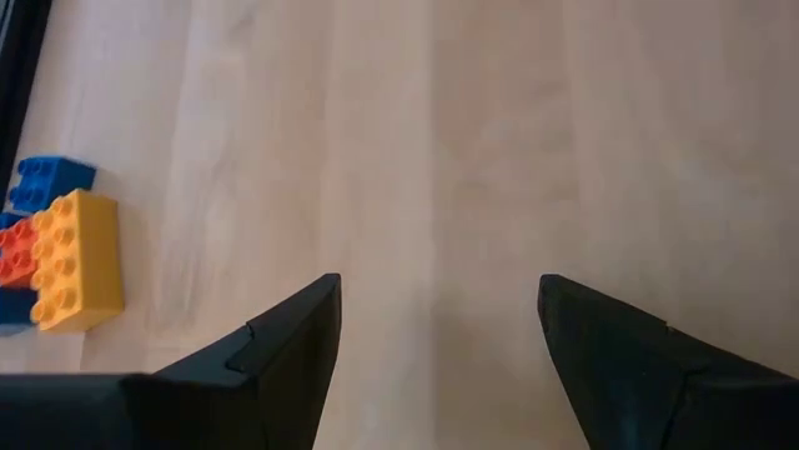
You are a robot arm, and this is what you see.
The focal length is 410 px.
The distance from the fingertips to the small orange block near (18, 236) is 22.9 cm.
